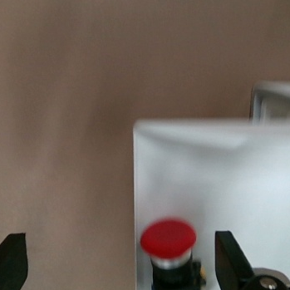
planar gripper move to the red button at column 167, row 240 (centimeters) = right by 2.9 and down by 3.0
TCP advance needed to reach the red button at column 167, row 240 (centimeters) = 5.6
